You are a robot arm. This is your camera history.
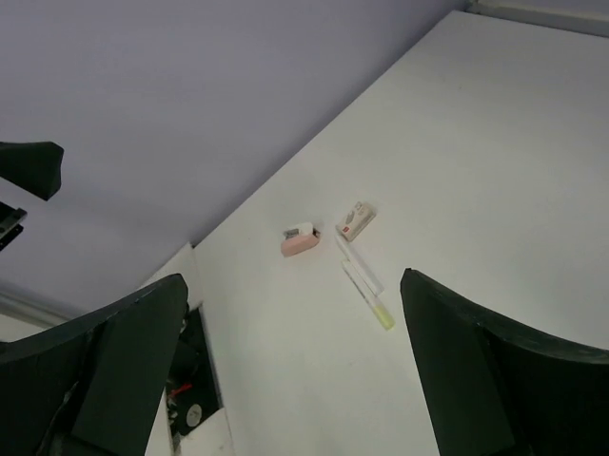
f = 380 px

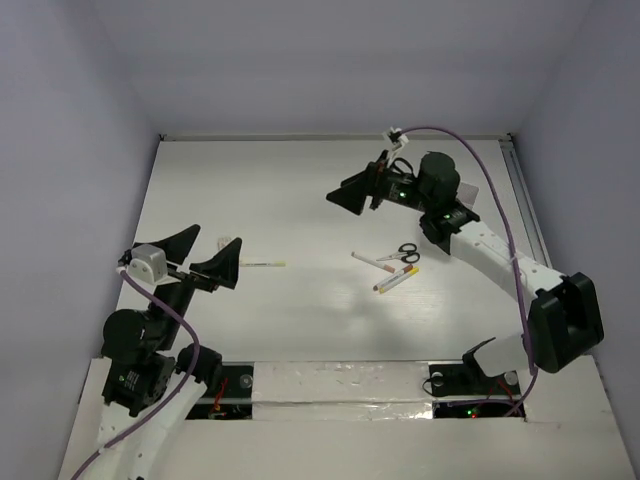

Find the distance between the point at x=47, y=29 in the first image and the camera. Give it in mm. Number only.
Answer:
524
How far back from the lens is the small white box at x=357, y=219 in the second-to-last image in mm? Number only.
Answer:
542
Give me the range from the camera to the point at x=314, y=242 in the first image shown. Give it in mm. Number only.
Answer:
575
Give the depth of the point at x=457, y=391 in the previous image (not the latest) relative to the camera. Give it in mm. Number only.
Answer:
96
